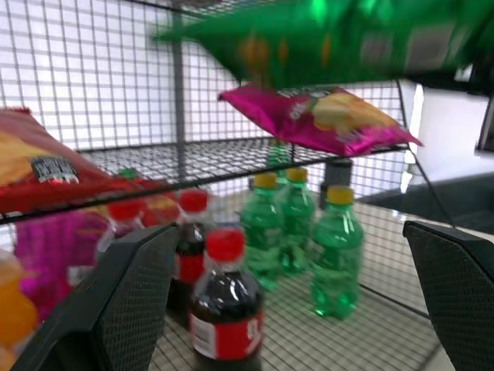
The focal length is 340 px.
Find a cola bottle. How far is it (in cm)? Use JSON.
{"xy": [226, 315], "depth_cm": 25.0}
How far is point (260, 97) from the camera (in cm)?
36.7
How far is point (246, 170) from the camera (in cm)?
23.3
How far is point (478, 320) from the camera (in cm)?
6.9
